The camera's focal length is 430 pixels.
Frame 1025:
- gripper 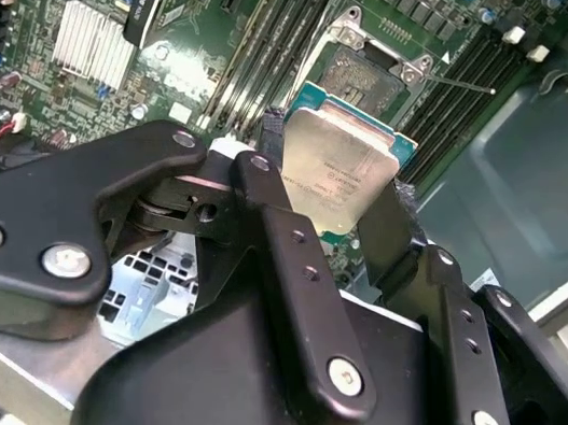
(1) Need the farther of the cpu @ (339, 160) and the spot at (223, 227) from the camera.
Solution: The cpu @ (339, 160).
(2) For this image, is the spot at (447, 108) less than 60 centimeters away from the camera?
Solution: Yes.
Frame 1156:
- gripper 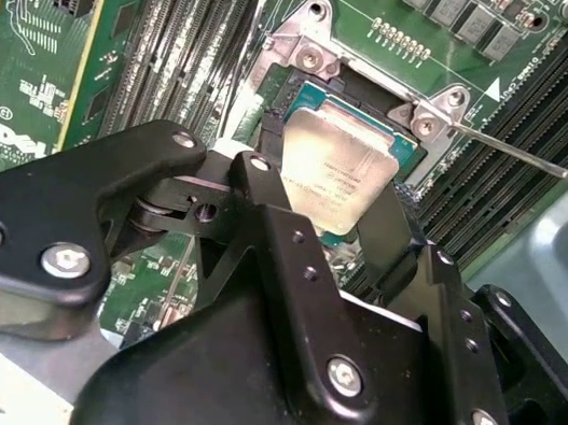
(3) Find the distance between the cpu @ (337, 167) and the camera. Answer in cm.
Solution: 14.6 centimeters.
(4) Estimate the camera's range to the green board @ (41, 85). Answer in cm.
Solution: 15.2 centimeters.
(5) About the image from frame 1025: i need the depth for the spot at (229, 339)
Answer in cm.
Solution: 6.7 centimeters.
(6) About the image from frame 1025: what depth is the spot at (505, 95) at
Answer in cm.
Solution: 27.7 centimeters.
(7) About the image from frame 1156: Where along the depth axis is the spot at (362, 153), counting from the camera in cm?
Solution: 14.3 centimeters.
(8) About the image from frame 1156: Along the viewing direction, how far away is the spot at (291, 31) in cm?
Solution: 13.4 centimeters.
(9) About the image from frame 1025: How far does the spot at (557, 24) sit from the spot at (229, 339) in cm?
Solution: 28.8 centimeters.
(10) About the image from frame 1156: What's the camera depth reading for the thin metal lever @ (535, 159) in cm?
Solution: 10.8 centimeters.
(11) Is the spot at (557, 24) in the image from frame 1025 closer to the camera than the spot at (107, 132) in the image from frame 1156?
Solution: No.
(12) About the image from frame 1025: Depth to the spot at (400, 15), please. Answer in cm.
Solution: 25.3 centimeters.
